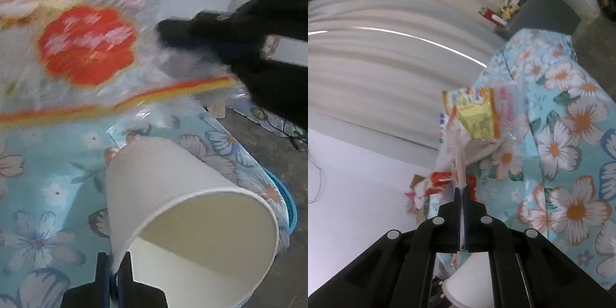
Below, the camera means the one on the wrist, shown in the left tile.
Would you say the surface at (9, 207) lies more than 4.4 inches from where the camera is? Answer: Yes
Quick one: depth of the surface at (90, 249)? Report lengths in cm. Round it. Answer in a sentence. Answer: In camera coordinates, the surface at (90, 249) has a depth of 16 centimetres.
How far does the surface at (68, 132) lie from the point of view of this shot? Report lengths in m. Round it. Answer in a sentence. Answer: The surface at (68, 132) sits 0.24 metres from the camera.
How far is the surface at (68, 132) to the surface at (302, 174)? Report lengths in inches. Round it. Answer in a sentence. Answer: The real-world distance between the surface at (68, 132) and the surface at (302, 174) is approximately 48 inches.
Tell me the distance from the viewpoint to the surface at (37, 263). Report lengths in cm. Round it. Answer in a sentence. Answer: Along the camera's viewing axis, the surface at (37, 263) is 15 centimetres out.
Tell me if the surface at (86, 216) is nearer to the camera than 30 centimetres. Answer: Yes
